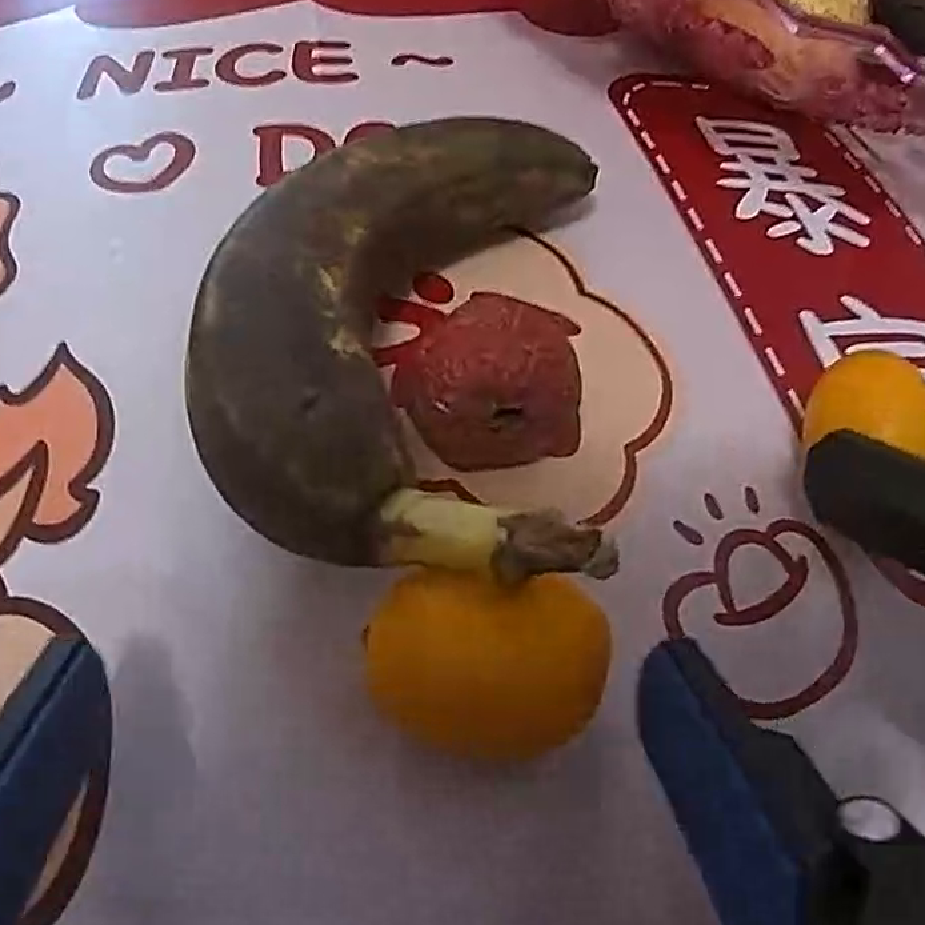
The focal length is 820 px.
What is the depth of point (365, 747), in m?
0.13
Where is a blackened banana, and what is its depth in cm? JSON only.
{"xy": [313, 333], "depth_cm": 13.6}
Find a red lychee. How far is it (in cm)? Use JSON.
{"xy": [487, 380], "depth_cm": 14.1}
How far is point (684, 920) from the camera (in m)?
0.11
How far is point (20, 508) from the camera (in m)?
0.15
